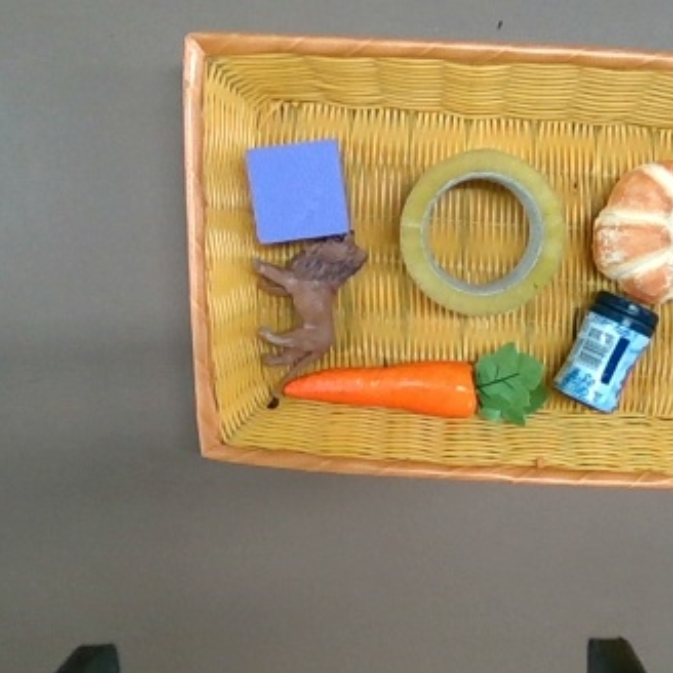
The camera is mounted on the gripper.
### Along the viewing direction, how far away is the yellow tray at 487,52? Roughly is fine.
20 in.

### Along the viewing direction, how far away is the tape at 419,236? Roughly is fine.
21 in.

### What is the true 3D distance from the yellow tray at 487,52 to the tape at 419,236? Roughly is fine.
5 in.

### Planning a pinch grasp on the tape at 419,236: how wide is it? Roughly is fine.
4 in.

